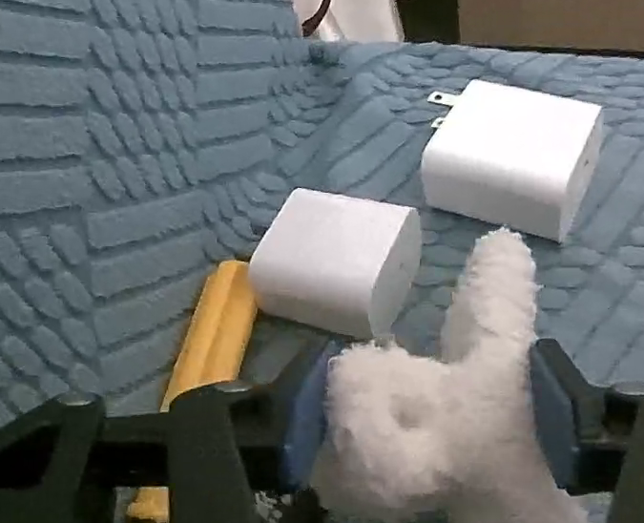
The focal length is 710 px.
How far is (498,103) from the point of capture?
0.253 metres

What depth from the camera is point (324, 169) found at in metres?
0.285

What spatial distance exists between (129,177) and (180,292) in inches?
1.67

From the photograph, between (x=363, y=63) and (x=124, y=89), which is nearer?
(x=124, y=89)

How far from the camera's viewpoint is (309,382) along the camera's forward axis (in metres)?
0.120

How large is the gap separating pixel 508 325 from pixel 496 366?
14mm

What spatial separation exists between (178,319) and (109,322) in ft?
0.109

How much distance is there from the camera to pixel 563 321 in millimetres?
220

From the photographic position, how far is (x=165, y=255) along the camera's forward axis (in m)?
0.224

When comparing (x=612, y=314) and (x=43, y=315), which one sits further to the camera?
(x=612, y=314)

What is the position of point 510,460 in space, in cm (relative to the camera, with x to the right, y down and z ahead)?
(3.6, 4.0, 13.3)

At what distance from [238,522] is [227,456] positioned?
0.048 feet

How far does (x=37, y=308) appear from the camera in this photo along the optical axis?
0.173m

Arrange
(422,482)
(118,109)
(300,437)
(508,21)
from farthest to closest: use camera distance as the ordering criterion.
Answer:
(508,21) > (118,109) > (422,482) > (300,437)

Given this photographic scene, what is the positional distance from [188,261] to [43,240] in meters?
0.065

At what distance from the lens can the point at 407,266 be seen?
0.236m

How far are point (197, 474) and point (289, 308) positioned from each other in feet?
0.483

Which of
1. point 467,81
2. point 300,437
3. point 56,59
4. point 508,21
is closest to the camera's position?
point 300,437

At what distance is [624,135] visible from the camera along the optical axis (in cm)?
26.9

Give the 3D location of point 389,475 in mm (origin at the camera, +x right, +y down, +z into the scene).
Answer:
(12, 42, 136)

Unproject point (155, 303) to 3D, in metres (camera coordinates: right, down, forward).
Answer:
(-0.051, 0.013, 0.217)

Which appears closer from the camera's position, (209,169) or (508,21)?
(209,169)

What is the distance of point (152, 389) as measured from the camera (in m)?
0.213
